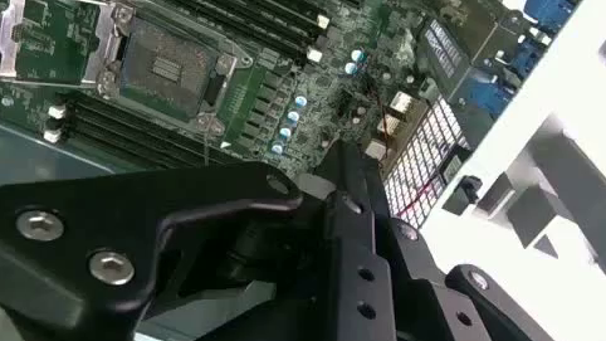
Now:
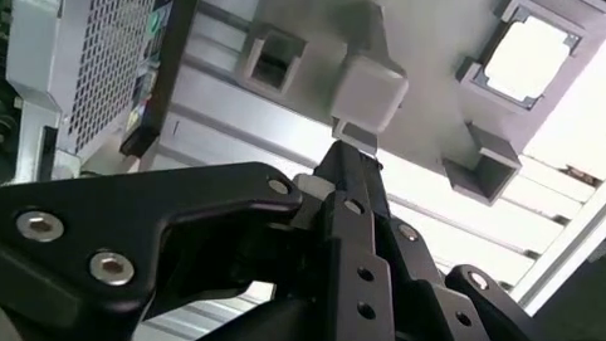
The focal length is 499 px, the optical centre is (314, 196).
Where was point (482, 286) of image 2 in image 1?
on the gripper
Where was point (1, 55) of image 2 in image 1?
hidden
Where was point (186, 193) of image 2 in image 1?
on the gripper
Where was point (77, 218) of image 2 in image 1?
on the gripper
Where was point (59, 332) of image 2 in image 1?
on the gripper
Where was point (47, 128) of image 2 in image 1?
hidden
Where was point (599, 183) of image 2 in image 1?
out of view
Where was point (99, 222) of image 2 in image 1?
on the gripper
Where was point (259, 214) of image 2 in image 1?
on the gripper
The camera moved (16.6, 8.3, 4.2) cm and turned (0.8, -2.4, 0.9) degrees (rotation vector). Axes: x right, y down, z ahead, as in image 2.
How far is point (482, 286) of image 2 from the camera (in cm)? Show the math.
Same point in image 1: it moves with the camera, so can't triangulate
Depth ≈ 11.6 cm
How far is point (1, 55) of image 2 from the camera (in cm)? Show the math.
Same point in image 1: hidden, so can't triangulate
Depth ≈ 34.3 cm
